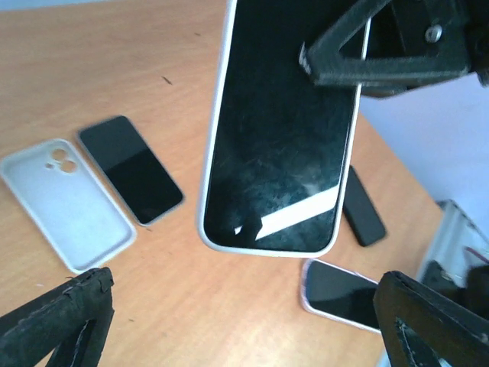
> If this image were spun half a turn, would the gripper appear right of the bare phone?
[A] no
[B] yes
A
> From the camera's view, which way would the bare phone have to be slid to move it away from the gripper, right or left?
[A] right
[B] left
B
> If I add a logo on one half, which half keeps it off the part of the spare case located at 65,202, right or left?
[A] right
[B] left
A
